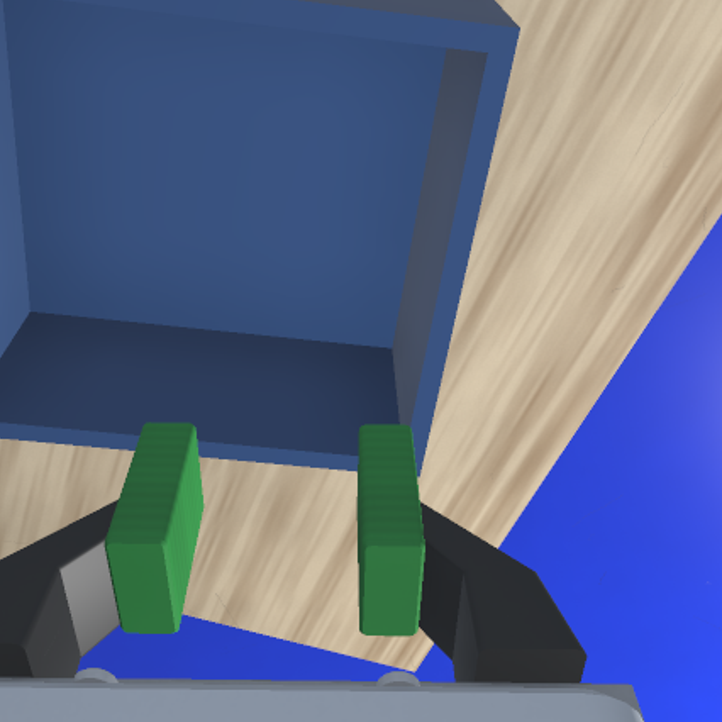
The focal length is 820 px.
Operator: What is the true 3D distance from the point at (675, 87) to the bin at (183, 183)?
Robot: Around 0.169 m.
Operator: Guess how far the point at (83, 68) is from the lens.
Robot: Around 0.262 m.
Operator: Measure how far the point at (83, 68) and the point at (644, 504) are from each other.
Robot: Around 0.293 m.
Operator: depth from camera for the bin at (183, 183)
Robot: Around 0.284 m.
